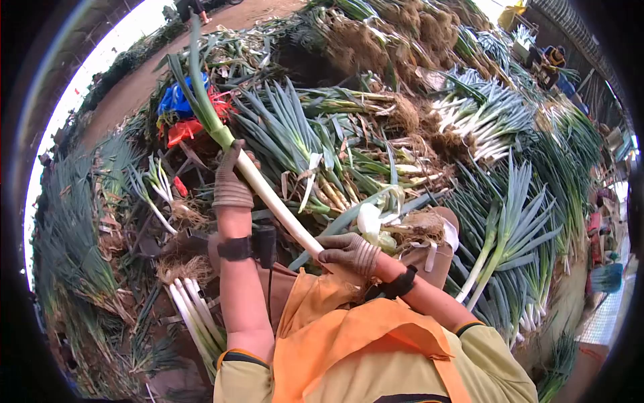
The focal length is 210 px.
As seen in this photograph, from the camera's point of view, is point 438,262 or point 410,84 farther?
point 410,84

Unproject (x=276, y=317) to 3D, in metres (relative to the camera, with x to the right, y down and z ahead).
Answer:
(-0.120, 0.248, 0.410)

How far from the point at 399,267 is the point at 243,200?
294 millimetres

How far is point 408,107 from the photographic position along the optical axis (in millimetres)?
937

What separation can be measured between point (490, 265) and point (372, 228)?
46.7 cm

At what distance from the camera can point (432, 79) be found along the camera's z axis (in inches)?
48.43

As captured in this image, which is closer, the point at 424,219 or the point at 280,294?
the point at 280,294

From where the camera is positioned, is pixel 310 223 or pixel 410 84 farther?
pixel 410 84

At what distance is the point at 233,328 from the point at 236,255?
0.398 feet

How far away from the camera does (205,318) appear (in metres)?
0.628

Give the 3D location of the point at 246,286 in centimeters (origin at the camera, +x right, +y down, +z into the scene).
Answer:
(-12.9, 12.3, 28.6)

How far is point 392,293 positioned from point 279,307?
255mm

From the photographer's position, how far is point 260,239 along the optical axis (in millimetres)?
324

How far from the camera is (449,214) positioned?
1.710 ft

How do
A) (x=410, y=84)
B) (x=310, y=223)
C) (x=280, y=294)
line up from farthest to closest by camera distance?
(x=410, y=84)
(x=310, y=223)
(x=280, y=294)

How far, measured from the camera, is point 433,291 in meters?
0.322

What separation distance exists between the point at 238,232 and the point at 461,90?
1.584m

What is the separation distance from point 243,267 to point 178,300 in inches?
24.77

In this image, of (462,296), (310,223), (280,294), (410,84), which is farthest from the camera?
(410,84)

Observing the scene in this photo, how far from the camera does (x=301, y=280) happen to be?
475 mm

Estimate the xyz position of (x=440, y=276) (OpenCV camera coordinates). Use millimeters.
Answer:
(292, 181, 465)

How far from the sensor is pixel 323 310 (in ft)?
1.275

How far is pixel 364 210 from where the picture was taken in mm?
567
